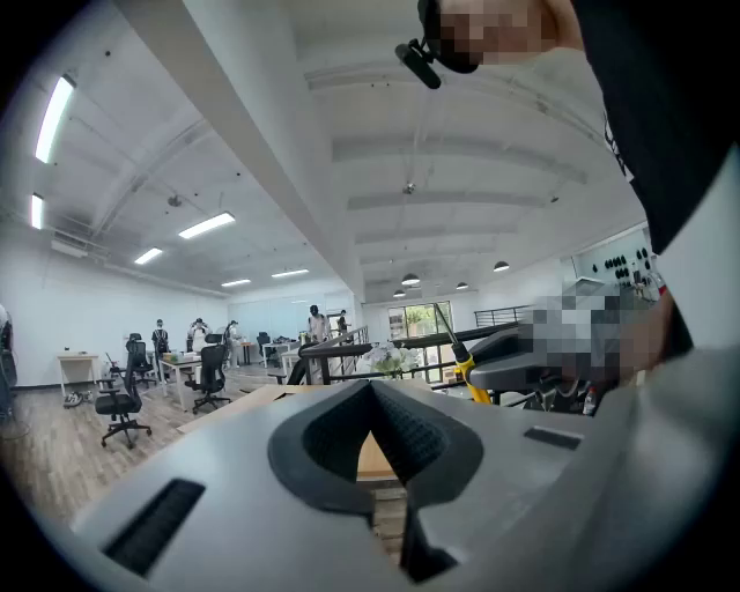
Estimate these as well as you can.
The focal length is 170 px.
> Can you tell how far the surface at (473, 275) is from the camera in meters?
Estimated at 6.57m.
> Point to the screwdriver. Not visible? Then just say can't see it.
(467, 368)
